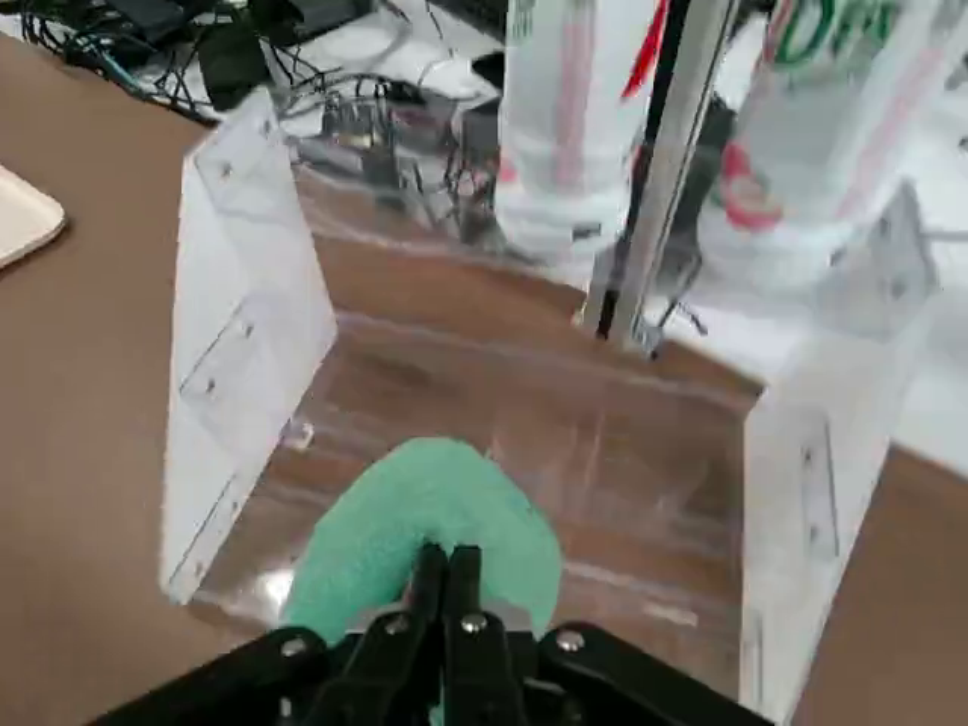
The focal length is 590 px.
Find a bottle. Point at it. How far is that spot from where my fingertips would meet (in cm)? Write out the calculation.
Where the fingertips would meet: pixel (453, 570), depth ≈ 15.6 cm
Bottle: pixel (852, 68), depth ≈ 18.6 cm
Ahead = object depth - fingertip depth = 18.6 - 15.6 = 3.0 cm
Right of the fingertips ≈ 12.6 cm
Down from the fingertips ≈ -15.0 cm
Straight-line distance = √(ahead² + right² + down²) = √(3.0² + 12.6² + (-15.0)²) = 19.8 cm
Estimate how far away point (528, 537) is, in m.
0.167
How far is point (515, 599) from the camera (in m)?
0.153
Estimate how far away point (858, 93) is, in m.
0.189
